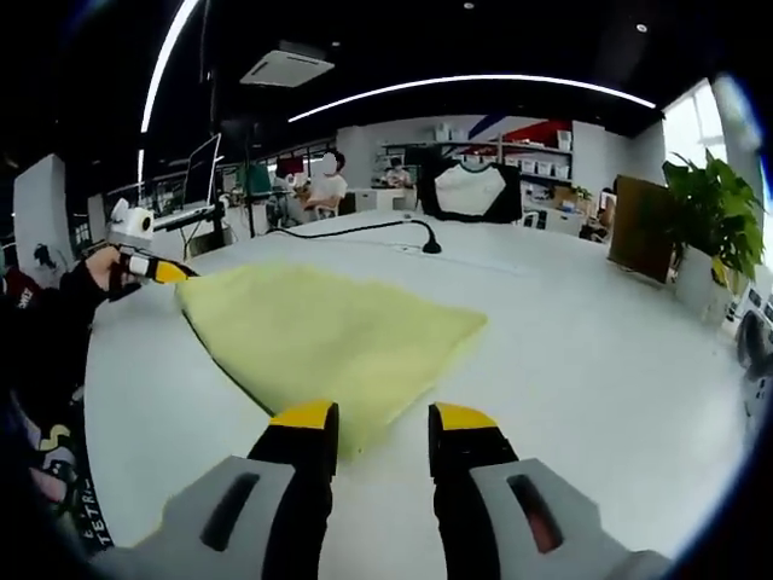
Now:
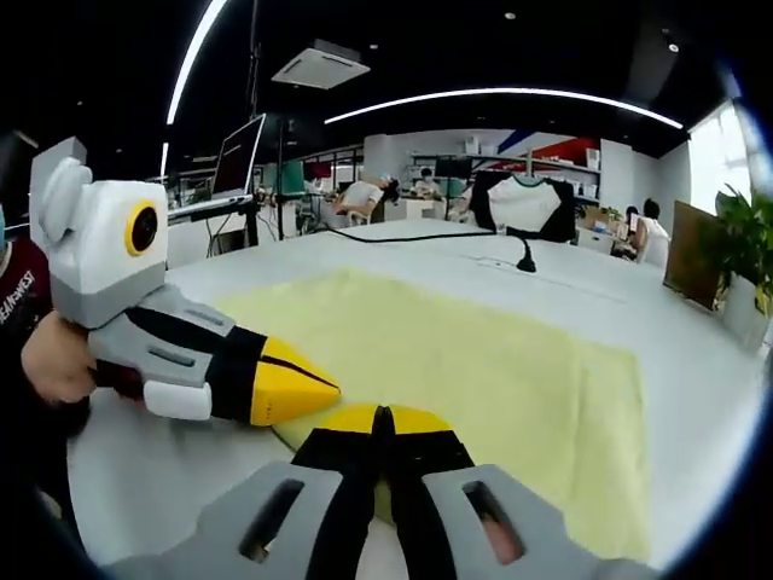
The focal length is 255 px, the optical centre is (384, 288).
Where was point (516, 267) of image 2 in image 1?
[421, 250]
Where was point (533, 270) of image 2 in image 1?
[437, 251]
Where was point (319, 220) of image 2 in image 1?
[287, 217]
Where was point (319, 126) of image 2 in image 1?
[286, 124]
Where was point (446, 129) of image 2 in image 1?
[415, 118]
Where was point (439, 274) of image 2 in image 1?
[344, 261]
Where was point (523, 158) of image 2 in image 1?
[494, 143]
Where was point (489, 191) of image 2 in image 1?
[436, 179]
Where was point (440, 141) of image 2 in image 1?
[410, 130]
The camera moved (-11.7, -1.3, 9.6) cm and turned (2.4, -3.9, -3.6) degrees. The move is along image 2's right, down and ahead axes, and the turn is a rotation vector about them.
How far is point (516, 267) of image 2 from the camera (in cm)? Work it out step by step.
Match in image 1: (421, 250)
Lens distortion: too large to triangulate
Depth by eye ~ 40.7 cm
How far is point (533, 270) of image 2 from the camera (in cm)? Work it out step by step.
Match in image 1: (437, 251)
Lens distortion: too large to triangulate
Depth by eye ~ 38.8 cm
